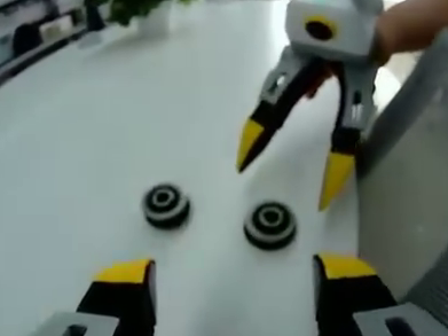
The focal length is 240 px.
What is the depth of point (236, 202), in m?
0.225
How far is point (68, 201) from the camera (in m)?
0.226
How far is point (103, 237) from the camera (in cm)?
19.4
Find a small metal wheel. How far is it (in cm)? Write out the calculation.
Position in the image: (269, 226)
Opposite edges: (244, 225), (296, 225)
Span in pixels = 296 − 244 = 52 px
Real span ≈ 4.1 cm
Distance = focal length × real span / span in pixels = 240 × 4.1 / 52 = 18.9 cm
